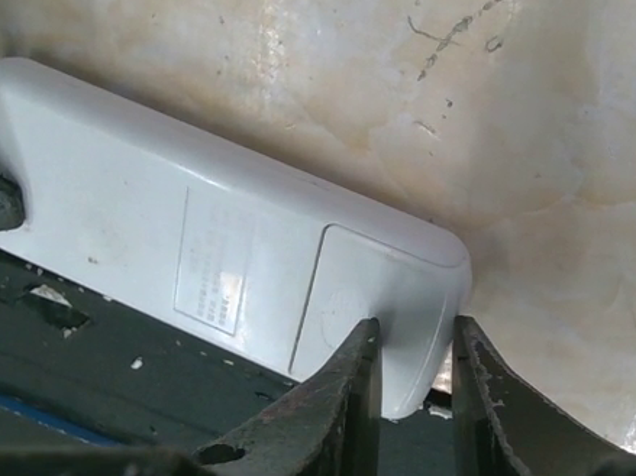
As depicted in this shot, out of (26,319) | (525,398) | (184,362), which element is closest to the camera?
(525,398)

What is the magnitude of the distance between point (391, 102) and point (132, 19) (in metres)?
0.069

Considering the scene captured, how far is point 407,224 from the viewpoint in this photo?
144mm

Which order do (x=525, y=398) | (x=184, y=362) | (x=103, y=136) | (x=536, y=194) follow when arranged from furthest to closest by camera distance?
(x=184, y=362) → (x=103, y=136) → (x=536, y=194) → (x=525, y=398)

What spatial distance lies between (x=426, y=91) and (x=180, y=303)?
8.4cm

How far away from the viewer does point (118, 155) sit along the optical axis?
0.160 meters

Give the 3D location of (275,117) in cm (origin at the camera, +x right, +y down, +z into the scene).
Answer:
(-1.0, -2.9, 15.8)

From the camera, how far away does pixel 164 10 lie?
0.159 meters

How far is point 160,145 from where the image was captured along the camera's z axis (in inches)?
6.10

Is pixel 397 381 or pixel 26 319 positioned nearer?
pixel 397 381

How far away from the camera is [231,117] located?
164 mm

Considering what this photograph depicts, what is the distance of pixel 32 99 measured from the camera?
16.4cm

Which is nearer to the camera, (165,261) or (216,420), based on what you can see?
(165,261)

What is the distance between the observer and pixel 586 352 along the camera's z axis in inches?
5.75

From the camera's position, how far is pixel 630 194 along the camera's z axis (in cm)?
12.6

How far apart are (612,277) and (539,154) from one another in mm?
34

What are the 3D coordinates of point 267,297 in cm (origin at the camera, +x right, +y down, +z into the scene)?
(-1.2, 1.5, 15.9)

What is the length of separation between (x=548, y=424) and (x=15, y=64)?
6.01 inches

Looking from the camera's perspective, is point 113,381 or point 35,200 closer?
point 35,200

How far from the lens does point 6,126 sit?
17.0 centimetres

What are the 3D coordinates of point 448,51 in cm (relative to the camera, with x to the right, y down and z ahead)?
(2.8, -4.0, 13.2)

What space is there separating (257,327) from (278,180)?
4.0cm

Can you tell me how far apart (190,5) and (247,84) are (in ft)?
0.072
